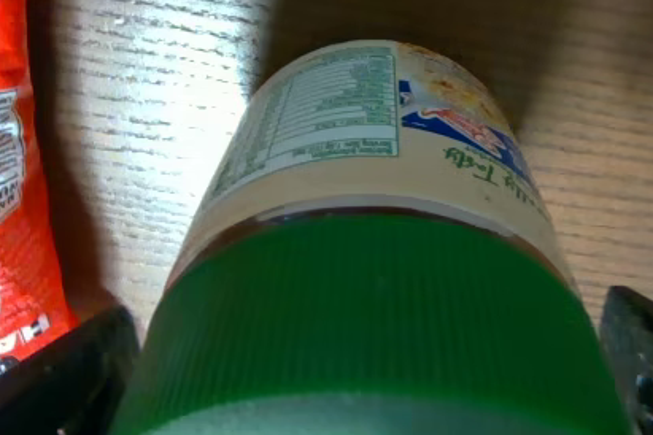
1. up/down in my cam frame to face the green-lidded jar at 369,316
up
